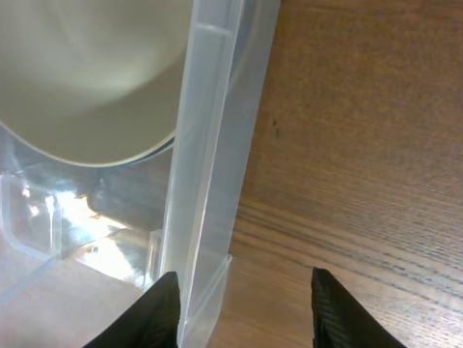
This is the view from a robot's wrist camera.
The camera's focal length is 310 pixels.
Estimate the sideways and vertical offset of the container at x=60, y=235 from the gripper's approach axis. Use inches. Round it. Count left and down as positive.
(7, 4)

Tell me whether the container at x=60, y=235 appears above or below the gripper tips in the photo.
above

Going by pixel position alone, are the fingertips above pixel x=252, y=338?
yes

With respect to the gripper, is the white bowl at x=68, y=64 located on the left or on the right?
left

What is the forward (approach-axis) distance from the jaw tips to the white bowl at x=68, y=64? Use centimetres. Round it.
17

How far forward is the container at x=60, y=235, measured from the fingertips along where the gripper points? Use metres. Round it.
0.18

